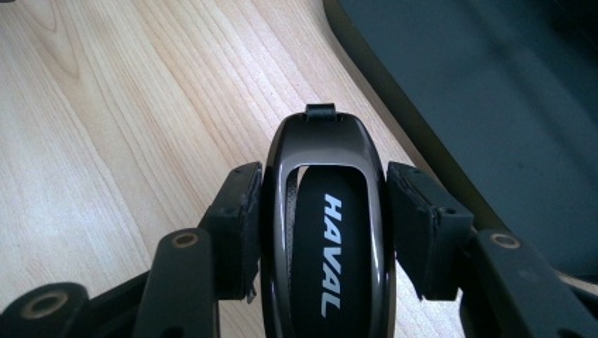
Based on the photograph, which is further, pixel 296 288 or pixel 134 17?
pixel 134 17

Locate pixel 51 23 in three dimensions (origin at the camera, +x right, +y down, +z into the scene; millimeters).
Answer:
(-171, -101, 211)

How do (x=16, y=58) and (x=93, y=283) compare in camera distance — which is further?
(x=16, y=58)

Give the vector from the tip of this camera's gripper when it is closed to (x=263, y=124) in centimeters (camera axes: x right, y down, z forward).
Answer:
(-3.2, -3.5, 8.9)

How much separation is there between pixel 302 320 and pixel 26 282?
0.193 metres

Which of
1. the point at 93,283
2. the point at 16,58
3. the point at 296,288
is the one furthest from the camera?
the point at 16,58

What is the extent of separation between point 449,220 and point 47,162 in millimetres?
232

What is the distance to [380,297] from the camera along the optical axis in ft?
0.265

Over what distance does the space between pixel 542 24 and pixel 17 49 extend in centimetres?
36.7

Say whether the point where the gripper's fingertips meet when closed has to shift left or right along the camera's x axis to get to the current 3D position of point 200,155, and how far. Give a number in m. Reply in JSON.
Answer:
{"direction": "left", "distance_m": 0.072}

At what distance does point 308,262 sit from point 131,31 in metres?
0.212

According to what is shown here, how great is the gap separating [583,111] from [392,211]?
20.9cm

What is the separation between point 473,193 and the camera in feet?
0.569

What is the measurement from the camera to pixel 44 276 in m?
0.182

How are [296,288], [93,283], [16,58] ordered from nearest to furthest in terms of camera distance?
1. [296,288]
2. [93,283]
3. [16,58]

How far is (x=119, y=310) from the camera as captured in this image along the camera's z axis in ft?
0.199

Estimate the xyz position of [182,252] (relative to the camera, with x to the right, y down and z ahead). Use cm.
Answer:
(-2.4, 1.7, 6.3)

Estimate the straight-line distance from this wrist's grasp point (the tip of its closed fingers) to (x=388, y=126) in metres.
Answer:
0.110

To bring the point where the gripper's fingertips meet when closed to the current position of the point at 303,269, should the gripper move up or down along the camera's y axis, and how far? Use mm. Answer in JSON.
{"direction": "down", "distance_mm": 21}

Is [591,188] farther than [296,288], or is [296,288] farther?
[591,188]

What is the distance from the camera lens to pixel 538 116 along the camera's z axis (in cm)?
20.6

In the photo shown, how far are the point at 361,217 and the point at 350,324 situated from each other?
0.093 ft

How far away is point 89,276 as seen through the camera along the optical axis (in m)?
0.183

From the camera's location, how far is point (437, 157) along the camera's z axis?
18.4 cm

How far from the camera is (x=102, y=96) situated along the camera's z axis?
0.203 m

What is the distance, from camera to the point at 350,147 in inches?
3.68

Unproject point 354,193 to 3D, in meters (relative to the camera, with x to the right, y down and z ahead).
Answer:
(0.016, 0.007, 0.089)
